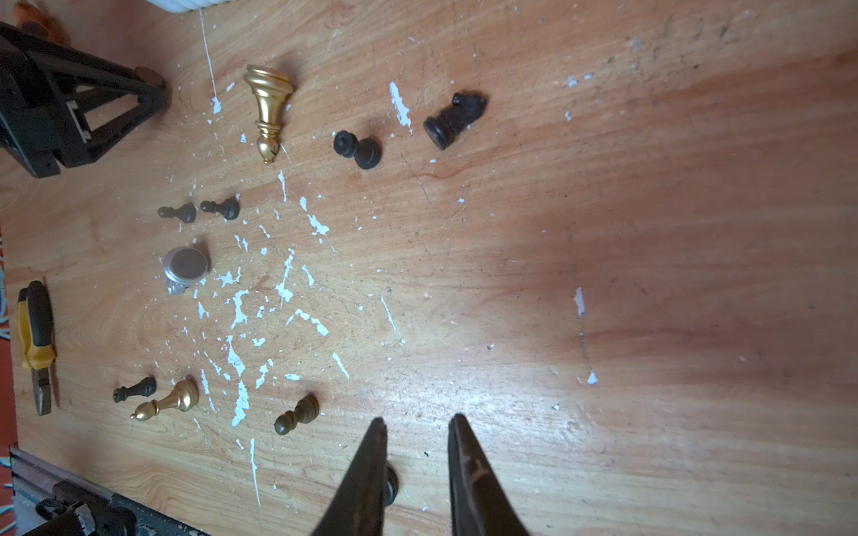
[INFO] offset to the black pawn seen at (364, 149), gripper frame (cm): left by 3.3; up by 6.4; forward by 12.1
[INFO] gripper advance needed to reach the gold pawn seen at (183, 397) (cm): 12.1
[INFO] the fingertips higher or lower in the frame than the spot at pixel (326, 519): higher
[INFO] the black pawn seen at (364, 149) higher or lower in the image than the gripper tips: higher
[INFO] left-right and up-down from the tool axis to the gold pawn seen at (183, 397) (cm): left by 20.7; down by 12.8
